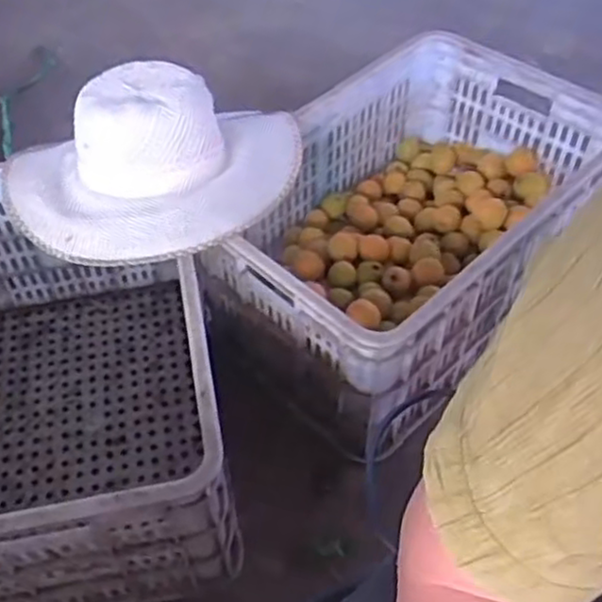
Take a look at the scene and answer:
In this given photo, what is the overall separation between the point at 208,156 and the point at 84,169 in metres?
0.156

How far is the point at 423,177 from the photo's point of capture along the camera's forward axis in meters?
1.170

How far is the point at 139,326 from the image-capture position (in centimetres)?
109.9

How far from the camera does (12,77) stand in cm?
154.7

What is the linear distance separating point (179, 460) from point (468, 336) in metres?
0.415

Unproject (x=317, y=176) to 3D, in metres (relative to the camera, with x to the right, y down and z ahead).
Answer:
(0.023, -0.192, 1.106)

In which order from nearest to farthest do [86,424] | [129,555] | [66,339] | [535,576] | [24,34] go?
[535,576] → [129,555] → [86,424] → [66,339] → [24,34]

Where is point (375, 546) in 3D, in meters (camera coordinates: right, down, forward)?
(0.090, 0.305, 0.880)

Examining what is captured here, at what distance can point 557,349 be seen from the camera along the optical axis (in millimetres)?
223

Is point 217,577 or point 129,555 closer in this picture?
point 129,555

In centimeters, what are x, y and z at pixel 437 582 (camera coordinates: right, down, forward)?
(5.5, 11.5, 29.1)

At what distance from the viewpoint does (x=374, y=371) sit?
0.798m

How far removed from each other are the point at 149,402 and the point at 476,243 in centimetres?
52.9

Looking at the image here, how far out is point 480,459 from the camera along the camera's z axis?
0.259 metres

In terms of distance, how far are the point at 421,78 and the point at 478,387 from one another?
103.3 centimetres

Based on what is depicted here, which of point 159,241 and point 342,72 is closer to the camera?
point 159,241

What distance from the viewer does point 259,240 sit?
42.42 inches

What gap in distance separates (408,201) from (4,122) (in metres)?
0.899

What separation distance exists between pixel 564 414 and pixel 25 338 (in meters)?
1.005

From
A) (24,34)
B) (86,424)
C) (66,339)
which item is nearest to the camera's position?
(86,424)

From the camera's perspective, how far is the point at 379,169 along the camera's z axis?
1.205 metres

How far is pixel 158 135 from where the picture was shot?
0.830 m

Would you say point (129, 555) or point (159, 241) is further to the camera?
point (159, 241)
